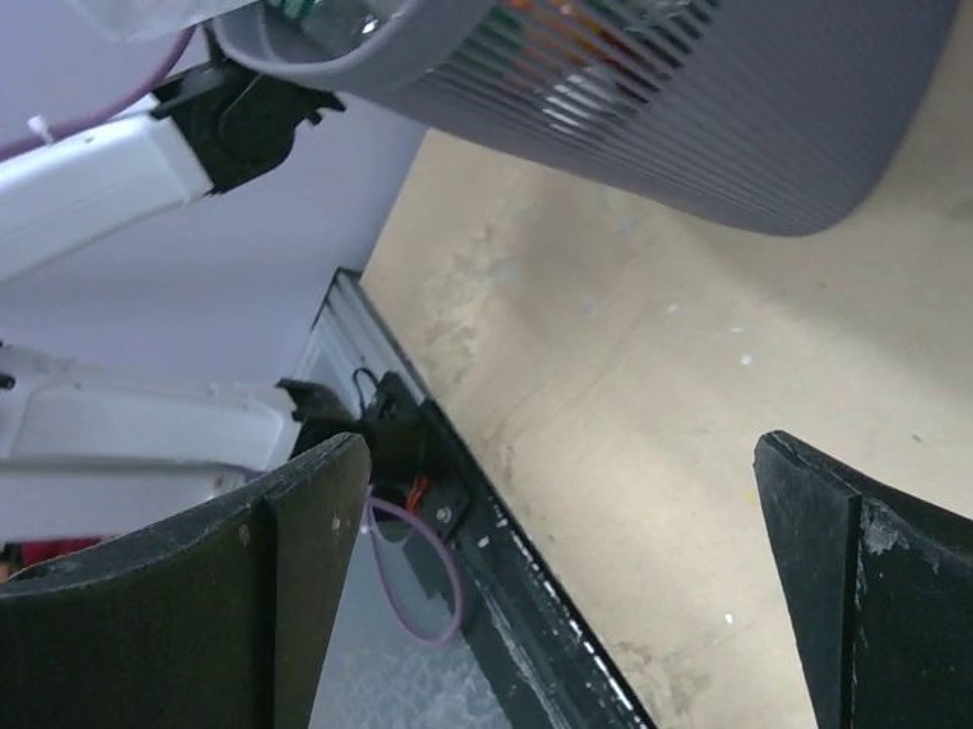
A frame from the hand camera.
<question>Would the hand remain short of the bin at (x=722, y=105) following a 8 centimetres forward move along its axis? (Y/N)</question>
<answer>Y</answer>
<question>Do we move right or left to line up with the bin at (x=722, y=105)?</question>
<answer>Looks like right.</answer>
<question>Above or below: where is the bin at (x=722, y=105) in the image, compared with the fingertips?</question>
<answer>The bin at (x=722, y=105) appears above the fingertips in the image.</answer>
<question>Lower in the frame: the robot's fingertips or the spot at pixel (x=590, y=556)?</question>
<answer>The spot at pixel (x=590, y=556) is lower in the frame.</answer>
